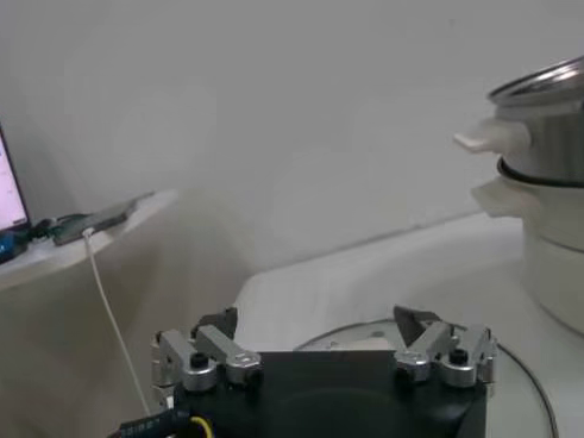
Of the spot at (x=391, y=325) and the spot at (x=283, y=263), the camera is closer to the spot at (x=391, y=325).
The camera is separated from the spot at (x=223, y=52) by 686 mm.
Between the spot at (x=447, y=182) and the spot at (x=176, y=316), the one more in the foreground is the spot at (x=447, y=182).
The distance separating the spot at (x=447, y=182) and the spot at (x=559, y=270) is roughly 377 mm.
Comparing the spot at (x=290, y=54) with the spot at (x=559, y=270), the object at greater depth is the spot at (x=290, y=54).
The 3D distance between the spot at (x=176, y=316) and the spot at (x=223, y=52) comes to 545 mm.
